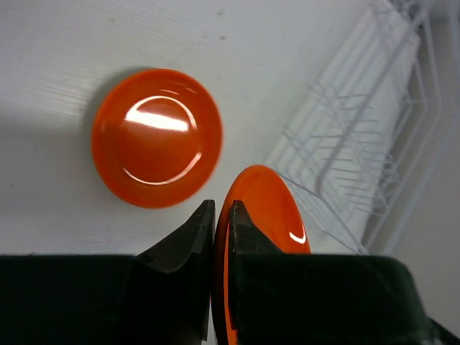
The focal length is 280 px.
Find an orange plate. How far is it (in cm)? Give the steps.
Position in the image: (157, 127)
Opposite edges: (157, 69), (157, 207)
Apparent span = 207 - 69 = 138 px
Real span: about 14.6 cm
Distance = focal length * real span / apparent span = 280 * 14.6 / 138 = 29.6 cm
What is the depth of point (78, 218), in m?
0.282
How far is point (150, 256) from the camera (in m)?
0.078
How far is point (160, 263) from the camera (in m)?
0.070
